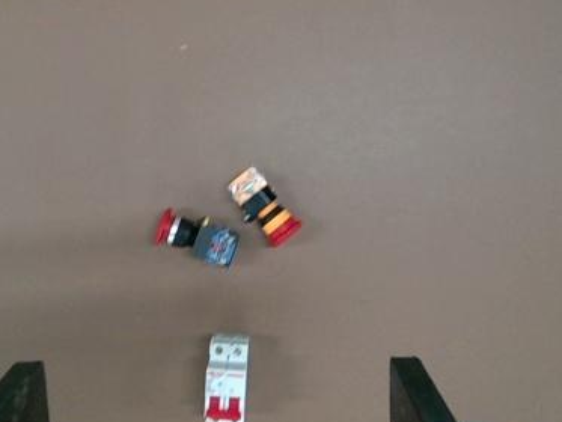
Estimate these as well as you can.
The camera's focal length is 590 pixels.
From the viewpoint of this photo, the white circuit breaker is 20.3 inches away.
